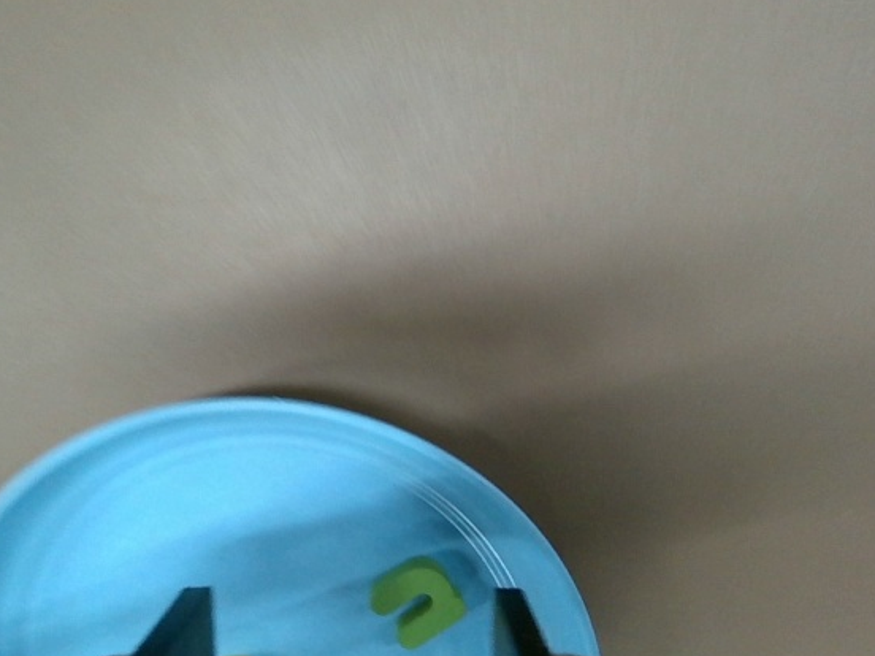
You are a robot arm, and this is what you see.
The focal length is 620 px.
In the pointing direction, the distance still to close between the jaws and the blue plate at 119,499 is 1.6 cm.
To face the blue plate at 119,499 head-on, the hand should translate 6.9 cm left and 2.6 cm up.
